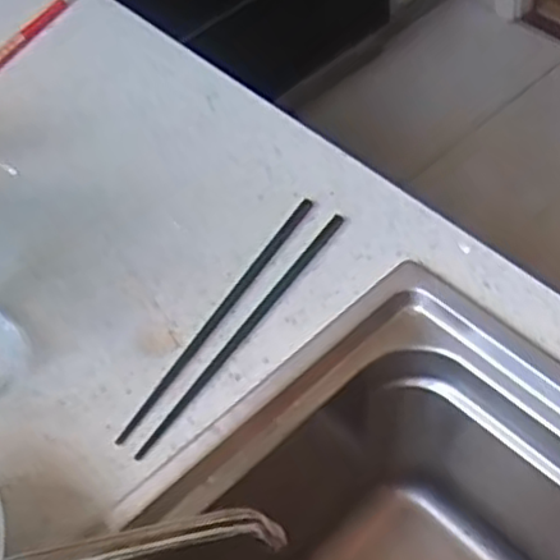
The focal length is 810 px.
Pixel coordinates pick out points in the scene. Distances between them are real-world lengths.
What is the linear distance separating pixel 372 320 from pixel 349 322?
1.6 centimetres

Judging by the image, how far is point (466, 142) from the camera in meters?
1.996

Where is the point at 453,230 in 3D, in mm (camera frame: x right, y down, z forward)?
(136, -39, 632)

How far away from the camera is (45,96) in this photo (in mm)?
781

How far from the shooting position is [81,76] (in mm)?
799

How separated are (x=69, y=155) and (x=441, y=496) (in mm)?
429

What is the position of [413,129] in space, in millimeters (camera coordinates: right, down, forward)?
(326, -360, 1994)

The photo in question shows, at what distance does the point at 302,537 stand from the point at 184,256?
0.242 meters

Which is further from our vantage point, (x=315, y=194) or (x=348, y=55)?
(x=348, y=55)

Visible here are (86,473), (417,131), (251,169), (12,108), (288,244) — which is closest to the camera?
(86,473)

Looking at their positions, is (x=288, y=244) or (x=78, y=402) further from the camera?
(x=288, y=244)

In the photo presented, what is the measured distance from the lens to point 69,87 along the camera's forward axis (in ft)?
2.581

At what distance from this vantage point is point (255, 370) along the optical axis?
568mm

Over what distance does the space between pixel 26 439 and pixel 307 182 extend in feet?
0.950

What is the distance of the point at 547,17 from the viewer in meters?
2.205

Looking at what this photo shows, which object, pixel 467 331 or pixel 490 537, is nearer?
pixel 467 331

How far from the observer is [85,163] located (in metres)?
0.728

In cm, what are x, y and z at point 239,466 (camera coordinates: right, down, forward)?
(-2.6, 12.2, 53.1)

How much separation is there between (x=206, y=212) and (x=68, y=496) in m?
0.254

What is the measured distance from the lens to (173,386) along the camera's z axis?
56.8 cm

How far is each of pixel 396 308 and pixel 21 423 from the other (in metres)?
0.267

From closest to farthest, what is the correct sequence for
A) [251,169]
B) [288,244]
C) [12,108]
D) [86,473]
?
[86,473]
[288,244]
[251,169]
[12,108]

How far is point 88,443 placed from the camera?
0.553 meters
